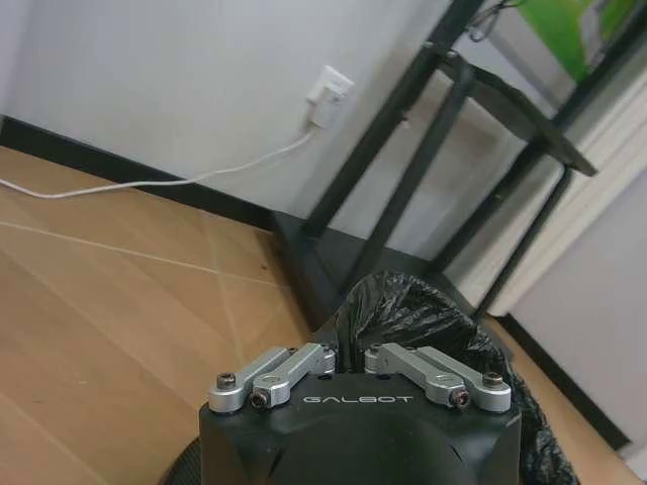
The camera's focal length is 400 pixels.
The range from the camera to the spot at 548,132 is 837 millimeters.
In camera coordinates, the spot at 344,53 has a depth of 877 millimeters.
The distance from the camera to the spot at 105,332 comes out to 559 millimeters.
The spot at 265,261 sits 966 millimeters from the camera.
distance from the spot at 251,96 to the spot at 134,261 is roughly 424 millimeters
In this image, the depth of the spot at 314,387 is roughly 158 millimeters.
